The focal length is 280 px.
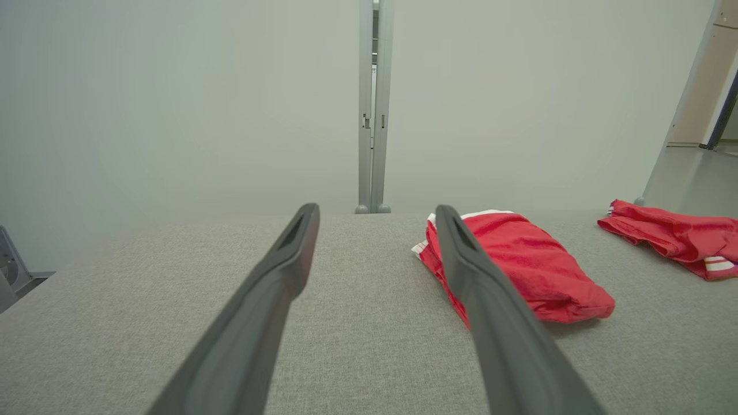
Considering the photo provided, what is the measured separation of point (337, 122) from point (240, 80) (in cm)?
24.9

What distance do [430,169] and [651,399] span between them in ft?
2.162

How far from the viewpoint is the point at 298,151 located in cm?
75.5

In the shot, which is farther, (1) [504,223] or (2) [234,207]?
(2) [234,207]

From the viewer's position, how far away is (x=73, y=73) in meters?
0.611

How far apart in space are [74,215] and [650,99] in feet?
5.611

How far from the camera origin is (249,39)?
63.6cm

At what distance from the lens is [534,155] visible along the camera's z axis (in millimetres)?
842

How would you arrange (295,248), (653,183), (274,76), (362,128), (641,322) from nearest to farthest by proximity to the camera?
(295,248), (641,322), (274,76), (362,128), (653,183)

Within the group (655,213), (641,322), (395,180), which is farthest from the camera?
(395,180)

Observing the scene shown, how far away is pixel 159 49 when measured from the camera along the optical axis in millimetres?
619

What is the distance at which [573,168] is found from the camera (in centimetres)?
87.5

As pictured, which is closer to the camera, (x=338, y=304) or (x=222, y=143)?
(x=338, y=304)

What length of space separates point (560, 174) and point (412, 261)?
0.770 meters

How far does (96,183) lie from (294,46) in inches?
25.01

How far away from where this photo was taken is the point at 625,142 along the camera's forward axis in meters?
0.859

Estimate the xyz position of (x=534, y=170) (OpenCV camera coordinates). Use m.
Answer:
(0.515, -0.083, 0.861)

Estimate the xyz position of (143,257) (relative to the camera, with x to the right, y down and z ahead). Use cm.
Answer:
(-30.8, 8.3, 37.6)

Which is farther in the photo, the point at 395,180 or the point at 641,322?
the point at 395,180

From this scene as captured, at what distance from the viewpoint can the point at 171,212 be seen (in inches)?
30.57

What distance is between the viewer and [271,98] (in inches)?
27.27

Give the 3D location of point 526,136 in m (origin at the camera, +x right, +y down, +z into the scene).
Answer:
(0.463, -0.178, 0.812)

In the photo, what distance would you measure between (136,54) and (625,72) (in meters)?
1.274
